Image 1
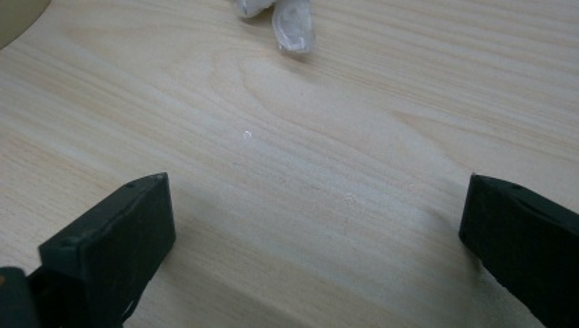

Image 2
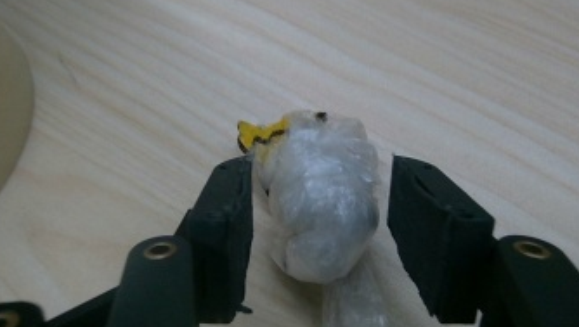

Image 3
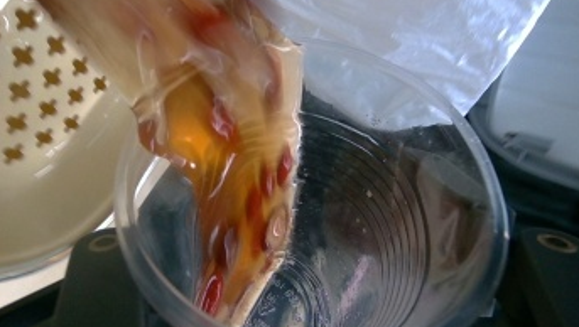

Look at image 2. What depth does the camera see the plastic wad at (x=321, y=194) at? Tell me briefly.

The plastic wad at (x=321, y=194) has a depth from the camera of 8.5 cm.

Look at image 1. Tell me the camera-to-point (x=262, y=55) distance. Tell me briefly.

Point (x=262, y=55) is at a depth of 13.4 cm.

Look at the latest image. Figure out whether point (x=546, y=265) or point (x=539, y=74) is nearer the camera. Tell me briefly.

Comparing how far point (x=539, y=74) and point (x=546, y=265) are from the camera, the nearer is point (x=546, y=265).

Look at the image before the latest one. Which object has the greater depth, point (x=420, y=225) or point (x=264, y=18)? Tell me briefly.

From the camera's viewpoint, the farther of point (x=420, y=225) and point (x=264, y=18) is point (x=264, y=18).

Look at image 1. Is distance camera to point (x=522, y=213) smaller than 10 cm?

Yes.

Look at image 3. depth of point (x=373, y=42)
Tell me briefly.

In camera coordinates, point (x=373, y=42) has a depth of 17.6 cm.

